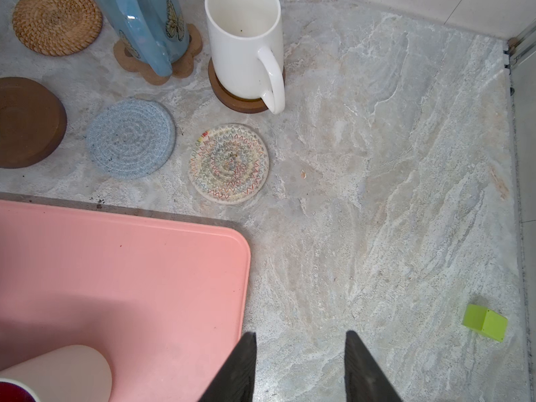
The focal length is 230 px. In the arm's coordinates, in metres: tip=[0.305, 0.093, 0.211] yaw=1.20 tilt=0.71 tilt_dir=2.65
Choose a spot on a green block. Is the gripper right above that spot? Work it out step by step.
Green block: at (484, 322)
Going straight down, the gripper lands at: (276, 297)
Error right in the image ≈ 0.263 m
Error up in the image ≈ -0.028 m
Image right, in the arm's axes = (cos(yaw), sin(yaw)) = (cos(1.20), sin(1.20)) = (0.362, 0.932)
Image up, in the arm's axes = (-sin(yaw), cos(yaw)) = (-0.932, 0.362)
Move = error right × image right + error up × image up = 0.263 × (0.362, 0.932) + (-0.028) × (-0.932, 0.362) = (0.121, 0.235) m
Target = tip + move = (0.305, 0.093) + (0.121, 0.235) = (0.426, 0.328) m
Distance to move = √(0.121² + 0.235²) = 0.264 m
Lined up (within 0.02 m)? 0.264 ≥ 0.02, so no
